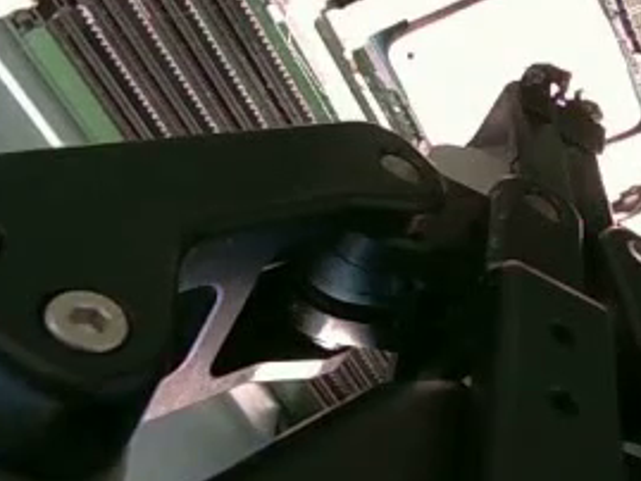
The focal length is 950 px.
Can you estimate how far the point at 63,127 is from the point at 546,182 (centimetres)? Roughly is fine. Approximately 12 cm
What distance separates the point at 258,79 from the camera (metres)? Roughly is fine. Approximately 0.20 m
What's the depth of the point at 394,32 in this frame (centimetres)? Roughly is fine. Approximately 18 cm
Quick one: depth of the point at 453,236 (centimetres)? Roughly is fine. Approximately 12 cm
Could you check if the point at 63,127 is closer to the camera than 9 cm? No
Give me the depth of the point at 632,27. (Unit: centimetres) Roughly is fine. Approximately 18 cm
